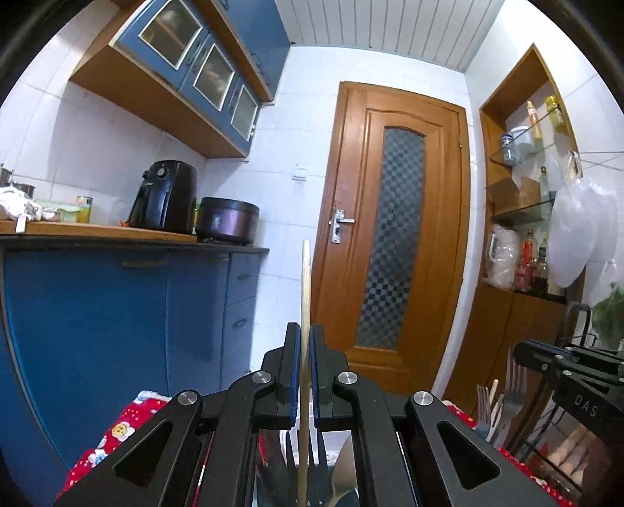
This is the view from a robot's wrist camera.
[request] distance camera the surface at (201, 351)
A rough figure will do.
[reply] About 81 cm from the camera.
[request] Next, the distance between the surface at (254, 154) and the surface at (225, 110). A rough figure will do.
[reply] Around 41 cm.
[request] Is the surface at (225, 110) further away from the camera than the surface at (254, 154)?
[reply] nope
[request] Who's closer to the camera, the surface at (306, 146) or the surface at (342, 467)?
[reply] The surface at (342, 467) is closer.
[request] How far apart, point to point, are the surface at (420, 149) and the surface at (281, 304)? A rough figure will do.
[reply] My estimate is 122 cm.
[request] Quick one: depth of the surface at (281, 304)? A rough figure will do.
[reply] Its depth is about 135 cm.
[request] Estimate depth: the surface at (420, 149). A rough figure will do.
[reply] The depth is 118 cm.
